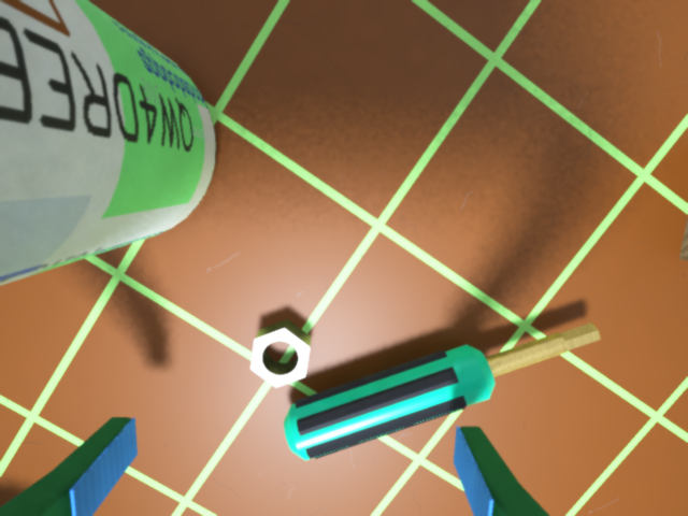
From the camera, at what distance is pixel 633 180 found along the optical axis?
0.12m

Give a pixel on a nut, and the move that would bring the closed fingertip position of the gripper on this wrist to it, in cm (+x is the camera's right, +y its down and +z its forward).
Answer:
[273,367], offset (-0.9, -1.4, 1.9)

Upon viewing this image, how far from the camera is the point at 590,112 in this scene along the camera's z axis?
0.12 meters

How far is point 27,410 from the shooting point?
0.13 metres

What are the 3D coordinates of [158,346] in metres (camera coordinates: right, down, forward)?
(-0.057, 0.027, 0.131)

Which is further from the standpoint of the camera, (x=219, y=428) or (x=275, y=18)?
(x=219, y=428)

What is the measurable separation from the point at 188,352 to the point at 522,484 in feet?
0.39

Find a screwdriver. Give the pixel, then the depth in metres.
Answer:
[412, 393], 0.118 metres

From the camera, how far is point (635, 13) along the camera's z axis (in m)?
0.12

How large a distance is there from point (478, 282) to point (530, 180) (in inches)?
1.31

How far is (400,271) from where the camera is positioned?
12.8 centimetres

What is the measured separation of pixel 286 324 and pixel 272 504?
6.5cm

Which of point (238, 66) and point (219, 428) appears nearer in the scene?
point (238, 66)

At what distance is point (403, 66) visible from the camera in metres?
0.12

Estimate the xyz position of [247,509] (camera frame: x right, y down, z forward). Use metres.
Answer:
(-0.032, 0.084, 0.143)

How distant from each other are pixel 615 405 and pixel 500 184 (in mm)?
83

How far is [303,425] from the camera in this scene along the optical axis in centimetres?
12.0

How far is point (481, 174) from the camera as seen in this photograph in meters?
0.12
